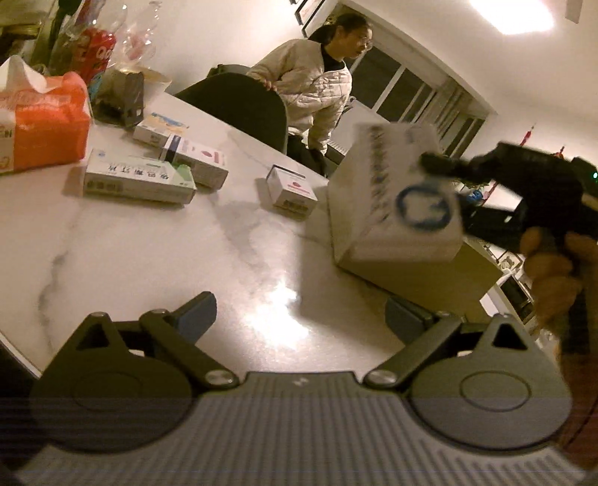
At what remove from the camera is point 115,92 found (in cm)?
34.4

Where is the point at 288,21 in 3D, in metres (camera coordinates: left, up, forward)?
(0.103, 1.689, 1.753)

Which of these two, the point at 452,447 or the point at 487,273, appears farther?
the point at 487,273

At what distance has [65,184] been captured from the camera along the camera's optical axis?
0.186 meters

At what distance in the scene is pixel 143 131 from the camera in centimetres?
30.5

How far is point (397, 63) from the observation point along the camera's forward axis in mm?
4002

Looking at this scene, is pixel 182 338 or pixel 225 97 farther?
pixel 225 97

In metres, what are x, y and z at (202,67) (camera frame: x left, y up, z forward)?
(0.460, 0.772, 1.067)

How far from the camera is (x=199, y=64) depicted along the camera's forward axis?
40.49 inches

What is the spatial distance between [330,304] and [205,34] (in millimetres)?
1167

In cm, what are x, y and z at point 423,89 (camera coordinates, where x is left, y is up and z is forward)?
(-217.8, 256.4, 414.1)

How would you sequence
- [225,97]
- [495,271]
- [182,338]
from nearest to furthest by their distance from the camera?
[182,338] < [495,271] < [225,97]

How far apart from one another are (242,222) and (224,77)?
761mm

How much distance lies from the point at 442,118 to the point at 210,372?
5.253 meters

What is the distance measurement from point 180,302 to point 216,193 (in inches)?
6.81

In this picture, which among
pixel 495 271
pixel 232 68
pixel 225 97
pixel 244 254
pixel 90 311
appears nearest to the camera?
pixel 90 311

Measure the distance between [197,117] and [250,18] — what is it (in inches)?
44.46

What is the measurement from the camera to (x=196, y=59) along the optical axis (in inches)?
38.20

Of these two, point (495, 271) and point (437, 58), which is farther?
point (437, 58)

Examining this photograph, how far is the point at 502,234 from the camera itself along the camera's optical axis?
18.6 centimetres

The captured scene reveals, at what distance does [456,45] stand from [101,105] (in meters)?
4.028

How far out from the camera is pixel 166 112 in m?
0.440

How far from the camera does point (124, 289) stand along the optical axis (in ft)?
0.523
